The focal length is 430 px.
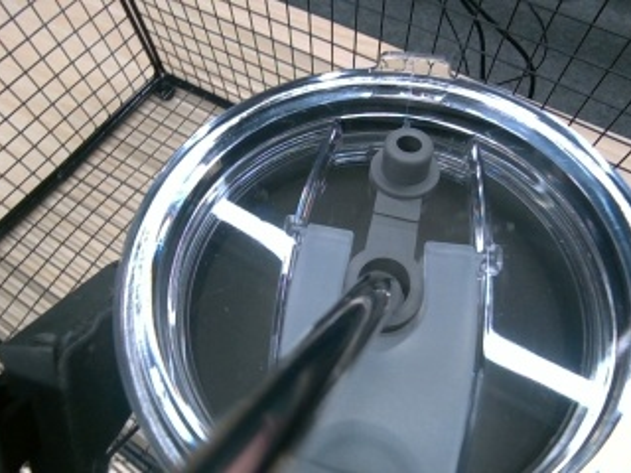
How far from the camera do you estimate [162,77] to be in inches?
12.73

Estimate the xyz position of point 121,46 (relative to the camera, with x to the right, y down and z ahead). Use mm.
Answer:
(-152, -150, 342)

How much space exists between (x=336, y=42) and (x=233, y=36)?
82mm

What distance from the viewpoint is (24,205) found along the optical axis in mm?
278

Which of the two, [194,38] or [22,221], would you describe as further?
[194,38]

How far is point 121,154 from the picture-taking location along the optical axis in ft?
0.981

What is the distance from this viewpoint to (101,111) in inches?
12.44

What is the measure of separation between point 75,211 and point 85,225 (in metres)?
0.014

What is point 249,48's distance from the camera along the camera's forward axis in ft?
1.070

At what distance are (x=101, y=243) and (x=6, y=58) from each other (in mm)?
198

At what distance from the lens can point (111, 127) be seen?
0.306 meters

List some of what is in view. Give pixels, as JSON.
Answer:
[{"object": "clear lid", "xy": [399, 267]}, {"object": "wire basket", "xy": [36, 148]}, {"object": "metal straw", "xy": [298, 395]}, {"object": "tumbler", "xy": [213, 326]}]

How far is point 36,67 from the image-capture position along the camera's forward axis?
13.35 inches

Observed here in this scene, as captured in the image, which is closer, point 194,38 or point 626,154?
point 626,154

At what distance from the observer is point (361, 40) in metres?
0.337

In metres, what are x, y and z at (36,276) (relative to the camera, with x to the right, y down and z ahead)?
(-0.165, 0.024, 0.259)

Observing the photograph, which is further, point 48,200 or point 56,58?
point 56,58
